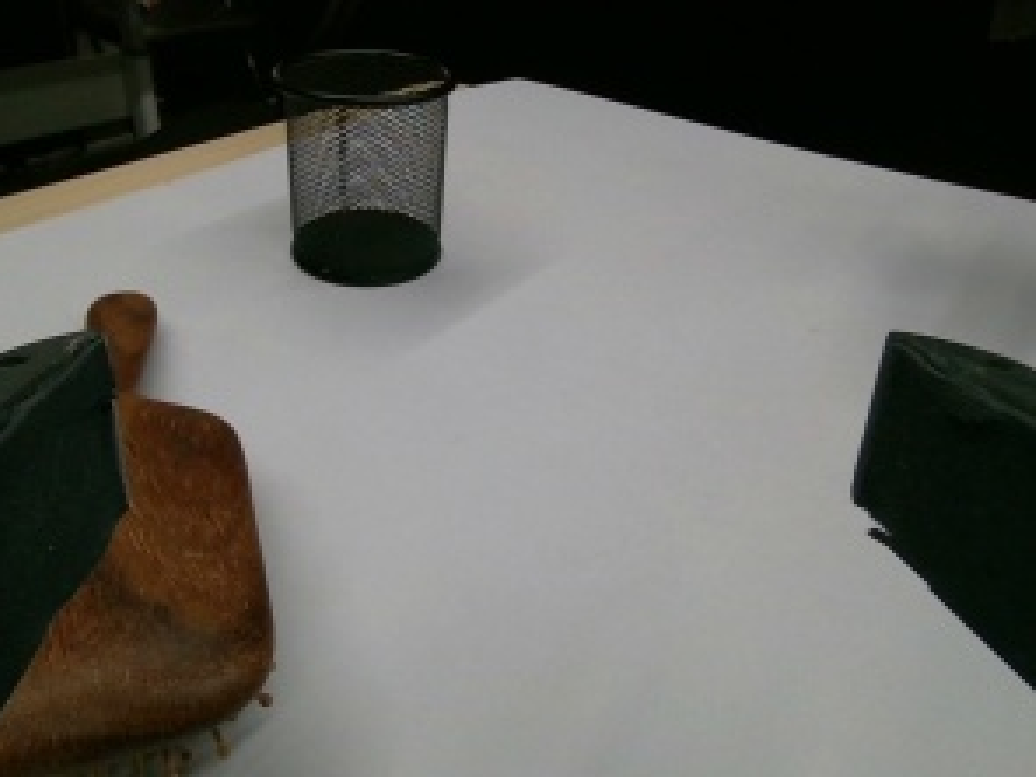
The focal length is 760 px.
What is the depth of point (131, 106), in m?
1.745
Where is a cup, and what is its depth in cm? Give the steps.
Pixel: (362, 96)
Opposite edges: (364, 50), (364, 285)
Size in pixels = 285 - 50 = 235 px
Real size ≈ 12.5 cm
Distance = focal length * real size / size in pixels = 760 * 12.5 / 235 = 40.4 cm
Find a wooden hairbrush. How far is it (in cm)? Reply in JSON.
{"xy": [155, 659], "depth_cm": 16.7}
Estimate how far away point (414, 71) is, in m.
0.390
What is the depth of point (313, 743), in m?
0.197
